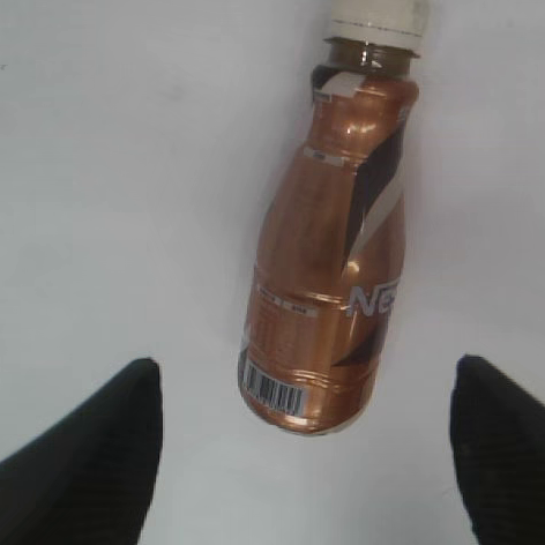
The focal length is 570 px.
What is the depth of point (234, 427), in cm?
29.9
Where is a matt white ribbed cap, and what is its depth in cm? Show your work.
Pixel: (388, 19)
Opposite edges: (332, 13), (425, 22)
Span in the image = √((425 − 332)² + (22 − 13)²) = 93 px
Real span ≈ 3.0 cm
Depth = focal length × real span / span in the image = 570 × 3.0 / 93 = 18.4 cm
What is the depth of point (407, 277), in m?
0.255
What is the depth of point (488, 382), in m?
0.103
